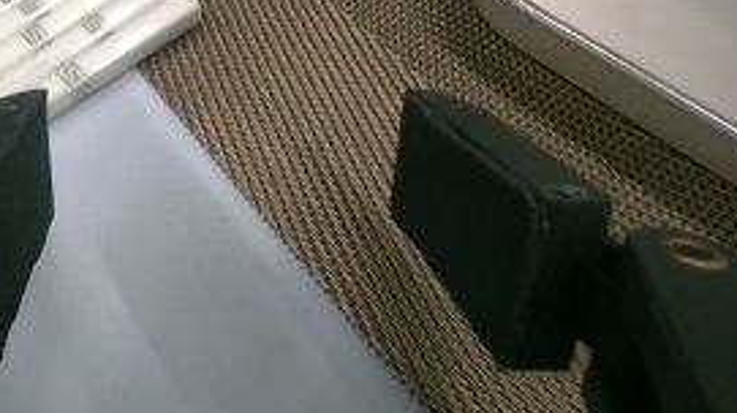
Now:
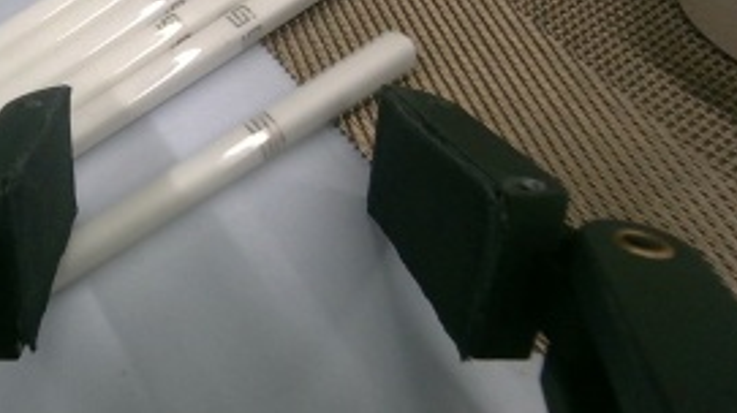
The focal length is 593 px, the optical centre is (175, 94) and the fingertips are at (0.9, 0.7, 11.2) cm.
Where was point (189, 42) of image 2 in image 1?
[50, 48]
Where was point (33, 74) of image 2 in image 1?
out of view
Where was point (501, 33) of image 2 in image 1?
[326, 30]
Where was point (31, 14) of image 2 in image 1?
out of view
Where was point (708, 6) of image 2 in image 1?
[488, 2]
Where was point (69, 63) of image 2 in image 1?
out of view
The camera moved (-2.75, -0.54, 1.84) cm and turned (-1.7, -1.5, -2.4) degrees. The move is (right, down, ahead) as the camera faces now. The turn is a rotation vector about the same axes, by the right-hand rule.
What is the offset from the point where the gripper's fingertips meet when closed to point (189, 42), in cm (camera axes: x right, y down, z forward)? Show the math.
Match in image 1: (50, 48)
Lens distortion: small
Without the rotation = (50, 48) rotated by (1.7, 1.5, 2.4) degrees = (68, 26)
Shift in x = 68 - 189 = -121 px
Pixels from centre = 68 - 175 = -107 px
Depth = (focal length × move right - pixels from centre × move ahead) / shift = (593 × (-2.75) - (-107) × 1.84) / (-121) = (-1630.75 - (-196.88)) / (-121) = -1433.87 / (-121) = 11.9 cm
Right of the camera = (x - centre x) × depth / focal length = (189 - 175) × 11.9 / 593 = 0.3 cm
Down from the camera = (y - centre y) × depth / focal length = (42 - 94) × 11.9 / 593 = -1.0 cm
Offset = (right, down, depth) - fingertips = (0.3, -1.0, 11.9) - (0.9, 0.7, 11.2) = (-0.6, -1.7, 0.7) cm
Would the fingertips close on that exact spot? maybe
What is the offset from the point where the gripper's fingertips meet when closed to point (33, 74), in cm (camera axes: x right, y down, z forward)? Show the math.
Match in image 1: out of view, so can't triangulate
Depth ≈ 11.9 cm
Right of the camera = (x - centre x) × depth / focal length = (33 - 175) × 11.9 / 593 = -2.8 cm
Down from the camera = (y - centre y) × depth / focal length = (74 - 94) × 11.9 / 593 = -0.4 cm
Offset = (right, down, depth) - fingertips = (-2.8, -0.4, 11.9) - (0.9, 0.7, 11.2) = (-3.7, -1.1, 0.7) cm
Would the fingertips close on that exact spot? maybe
